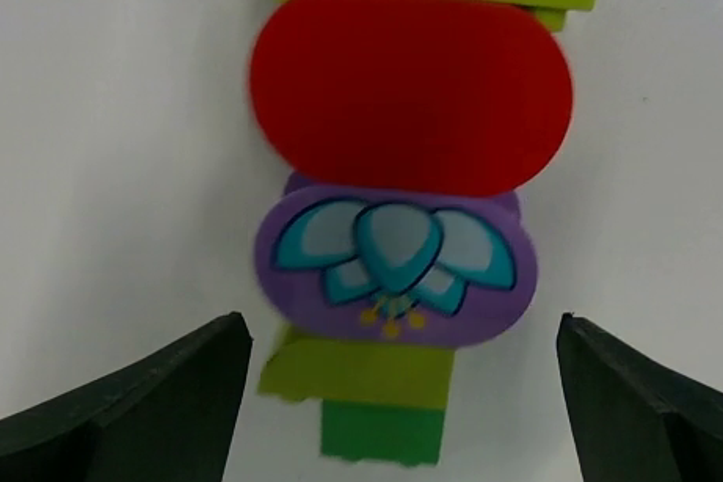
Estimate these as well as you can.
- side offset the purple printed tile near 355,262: 0.4 inches left
